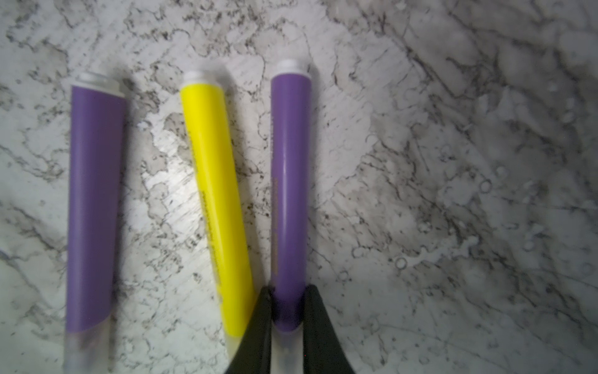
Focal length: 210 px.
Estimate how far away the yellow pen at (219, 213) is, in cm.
7.9
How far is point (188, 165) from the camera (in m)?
0.09
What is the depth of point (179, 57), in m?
0.09
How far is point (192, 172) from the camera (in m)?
0.09
